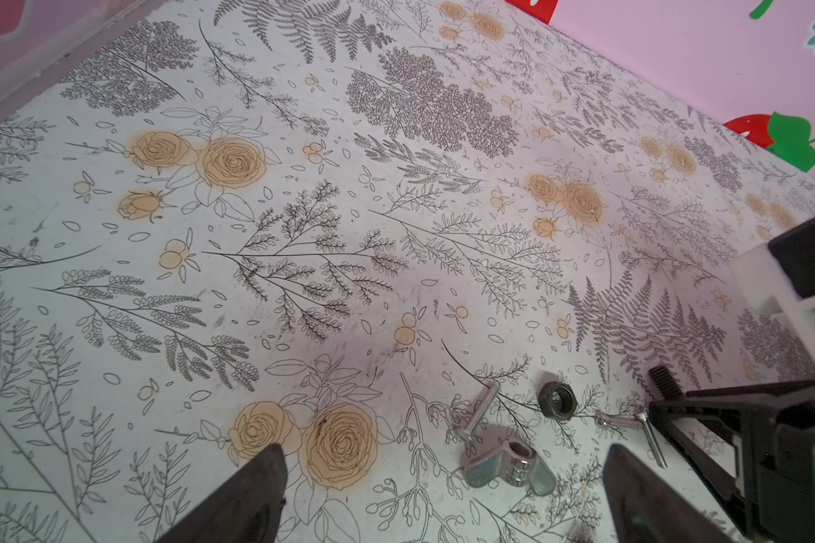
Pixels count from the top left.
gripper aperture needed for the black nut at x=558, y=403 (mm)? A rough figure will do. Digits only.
24
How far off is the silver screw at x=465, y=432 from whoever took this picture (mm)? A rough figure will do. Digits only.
189
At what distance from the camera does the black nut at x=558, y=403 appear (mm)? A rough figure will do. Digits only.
213
